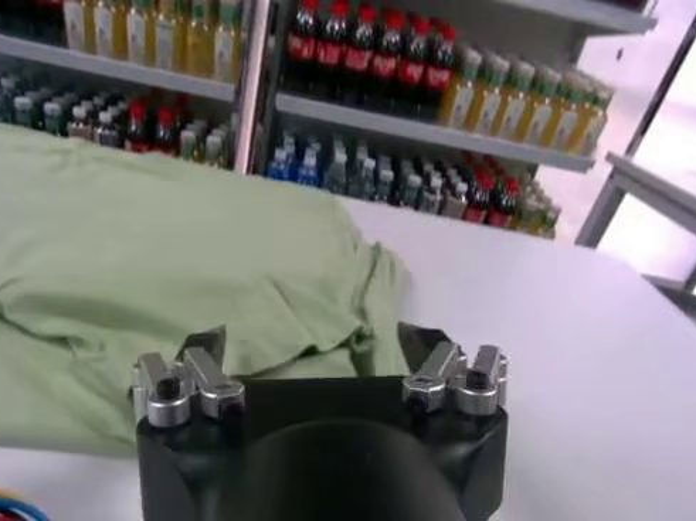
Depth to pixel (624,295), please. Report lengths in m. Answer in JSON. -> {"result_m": 0.431}
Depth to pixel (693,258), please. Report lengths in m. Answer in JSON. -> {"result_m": 2.199}
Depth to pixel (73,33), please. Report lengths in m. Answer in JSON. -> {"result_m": 1.111}
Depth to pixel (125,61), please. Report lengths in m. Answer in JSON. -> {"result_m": 1.152}
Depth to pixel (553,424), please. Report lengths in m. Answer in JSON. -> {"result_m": 0.260}
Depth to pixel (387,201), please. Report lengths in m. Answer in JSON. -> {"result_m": 1.339}
